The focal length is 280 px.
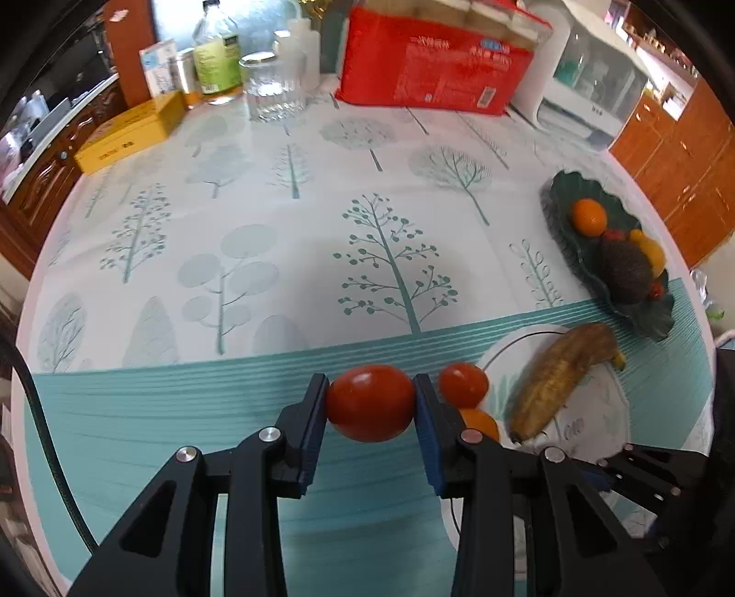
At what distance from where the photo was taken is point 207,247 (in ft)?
0.640

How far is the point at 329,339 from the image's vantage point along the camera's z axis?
175 millimetres

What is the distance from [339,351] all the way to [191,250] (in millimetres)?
146

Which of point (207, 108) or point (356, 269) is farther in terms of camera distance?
point (207, 108)

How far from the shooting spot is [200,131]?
0.273m

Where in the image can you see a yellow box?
(133, 131)

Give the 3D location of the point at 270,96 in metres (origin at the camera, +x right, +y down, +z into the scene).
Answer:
(-0.121, -0.272, 0.267)

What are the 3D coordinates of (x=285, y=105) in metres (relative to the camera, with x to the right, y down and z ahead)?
(-0.103, -0.266, 0.283)

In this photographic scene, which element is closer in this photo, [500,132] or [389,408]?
[389,408]

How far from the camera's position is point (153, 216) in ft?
0.674

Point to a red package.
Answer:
(432, 69)

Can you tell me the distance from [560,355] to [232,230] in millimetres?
261

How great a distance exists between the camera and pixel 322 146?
0.855 feet

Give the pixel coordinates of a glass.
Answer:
(274, 87)

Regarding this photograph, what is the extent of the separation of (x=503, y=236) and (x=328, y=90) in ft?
1.132

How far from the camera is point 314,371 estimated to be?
0.165 metres

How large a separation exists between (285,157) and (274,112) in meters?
0.108

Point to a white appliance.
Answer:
[593, 92]

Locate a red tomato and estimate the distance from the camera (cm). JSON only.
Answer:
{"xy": [370, 402], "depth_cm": 10.2}

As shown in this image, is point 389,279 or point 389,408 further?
point 389,279

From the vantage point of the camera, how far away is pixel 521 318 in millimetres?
195

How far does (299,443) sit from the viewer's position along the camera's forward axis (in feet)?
0.247
